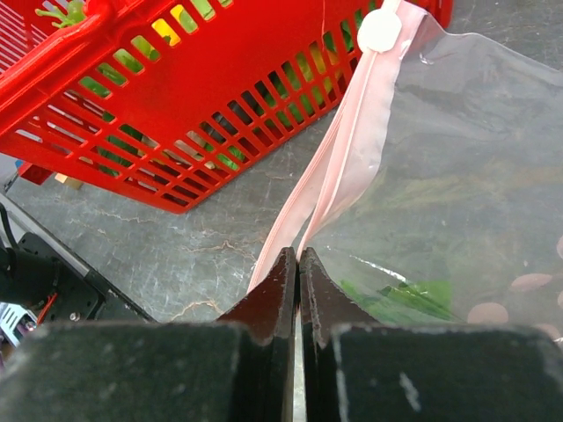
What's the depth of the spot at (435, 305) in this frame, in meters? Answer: 0.319 meters.
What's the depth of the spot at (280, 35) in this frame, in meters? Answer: 0.310 meters.
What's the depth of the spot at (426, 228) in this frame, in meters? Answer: 0.342 meters.
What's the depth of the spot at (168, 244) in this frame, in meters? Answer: 0.457 meters.
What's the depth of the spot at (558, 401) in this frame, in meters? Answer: 0.029 meters.
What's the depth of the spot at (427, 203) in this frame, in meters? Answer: 0.353 meters.
